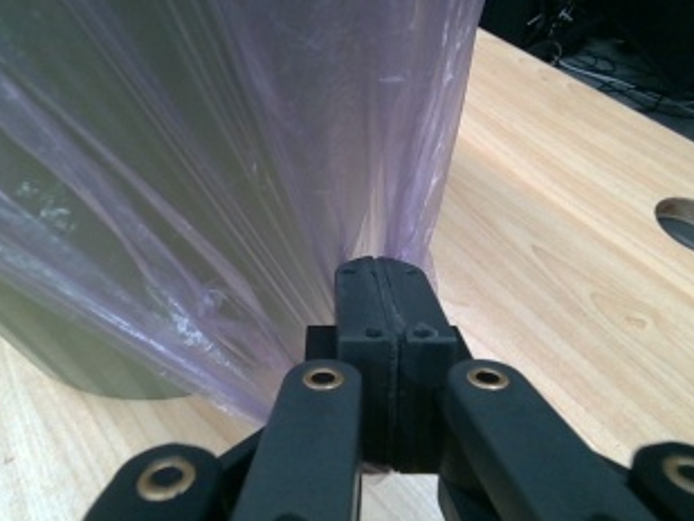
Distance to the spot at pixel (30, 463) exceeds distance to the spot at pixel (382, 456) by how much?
3.8 inches.
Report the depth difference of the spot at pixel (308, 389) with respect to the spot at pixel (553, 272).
-7.6 inches.
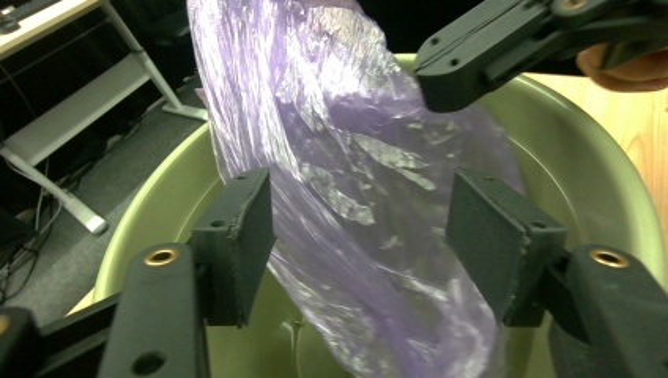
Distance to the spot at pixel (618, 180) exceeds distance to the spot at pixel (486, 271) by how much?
1.3 inches.
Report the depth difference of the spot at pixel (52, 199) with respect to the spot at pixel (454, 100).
61.3 inches.
